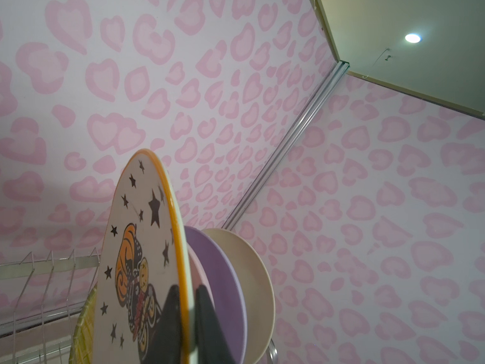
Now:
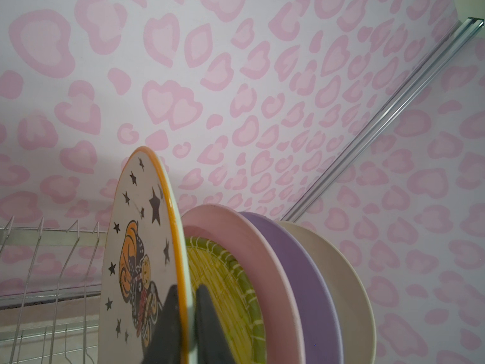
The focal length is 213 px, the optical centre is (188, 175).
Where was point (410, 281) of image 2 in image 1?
[320, 259]
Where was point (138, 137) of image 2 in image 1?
[85, 163]
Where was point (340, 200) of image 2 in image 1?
[269, 200]
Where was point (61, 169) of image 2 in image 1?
[4, 200]
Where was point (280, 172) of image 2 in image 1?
[219, 181]
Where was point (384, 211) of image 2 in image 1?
[300, 207]
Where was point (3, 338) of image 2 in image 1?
out of view
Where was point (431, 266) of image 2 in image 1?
[331, 245]
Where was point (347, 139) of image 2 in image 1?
[270, 150]
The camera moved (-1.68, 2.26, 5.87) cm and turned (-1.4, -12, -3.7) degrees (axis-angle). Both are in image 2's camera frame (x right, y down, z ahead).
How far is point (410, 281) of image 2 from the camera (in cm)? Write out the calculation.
Same point in image 1: (320, 259)
Lens distortion: small, but non-square pixels can throw off triangulation
Estimated depth ~ 54.5 cm
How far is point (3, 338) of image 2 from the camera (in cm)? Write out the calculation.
Same point in image 1: out of view, so can't triangulate
Estimated depth ~ 42.2 cm
